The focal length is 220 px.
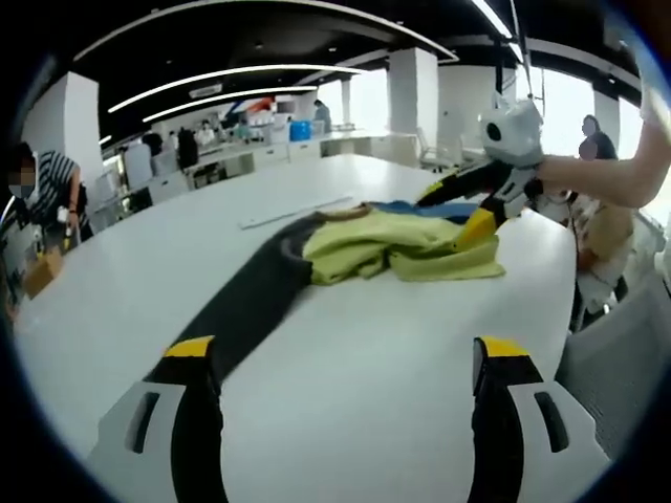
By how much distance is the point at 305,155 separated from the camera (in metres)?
2.338

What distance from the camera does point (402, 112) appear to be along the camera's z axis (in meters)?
3.537

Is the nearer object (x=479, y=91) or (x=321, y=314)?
(x=321, y=314)

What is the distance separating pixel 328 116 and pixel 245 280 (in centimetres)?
419.9

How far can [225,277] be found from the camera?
31.8 centimetres

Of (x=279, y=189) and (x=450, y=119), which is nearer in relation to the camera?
(x=279, y=189)

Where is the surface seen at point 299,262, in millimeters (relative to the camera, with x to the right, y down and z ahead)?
(-63, 20, 302)

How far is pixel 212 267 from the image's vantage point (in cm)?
34.0

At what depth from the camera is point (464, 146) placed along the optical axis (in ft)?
7.242

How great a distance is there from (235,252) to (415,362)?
347mm

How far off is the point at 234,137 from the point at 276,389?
20.206ft

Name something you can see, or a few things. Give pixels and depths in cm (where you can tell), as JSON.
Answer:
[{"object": "chair", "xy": [619, 356]}, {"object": "thin white strip", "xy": [294, 212], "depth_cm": 51.6}, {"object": "crumpled yellow-green garment", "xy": [404, 249], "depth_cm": 31.3}, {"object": "long dark grey template", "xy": [246, 304], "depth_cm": 26.4}, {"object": "white table", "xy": [356, 377], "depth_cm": 19.3}]

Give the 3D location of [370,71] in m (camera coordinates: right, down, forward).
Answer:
(0.627, -4.338, 4.179)

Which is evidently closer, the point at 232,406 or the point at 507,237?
the point at 232,406

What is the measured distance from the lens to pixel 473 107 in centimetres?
310.0

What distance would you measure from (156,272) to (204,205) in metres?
0.350

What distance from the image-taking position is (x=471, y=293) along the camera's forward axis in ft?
0.889

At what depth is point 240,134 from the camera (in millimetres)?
4779
